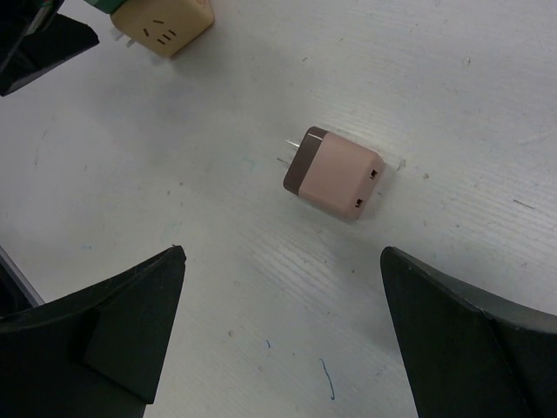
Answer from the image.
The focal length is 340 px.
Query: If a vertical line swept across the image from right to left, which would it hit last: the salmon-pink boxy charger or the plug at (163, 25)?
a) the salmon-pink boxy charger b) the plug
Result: b)
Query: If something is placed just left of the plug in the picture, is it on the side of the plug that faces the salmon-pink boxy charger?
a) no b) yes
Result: a)
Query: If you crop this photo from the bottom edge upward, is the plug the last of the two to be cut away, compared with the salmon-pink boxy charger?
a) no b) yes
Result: b)
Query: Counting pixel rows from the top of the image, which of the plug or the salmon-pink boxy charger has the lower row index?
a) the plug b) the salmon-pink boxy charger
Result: a)
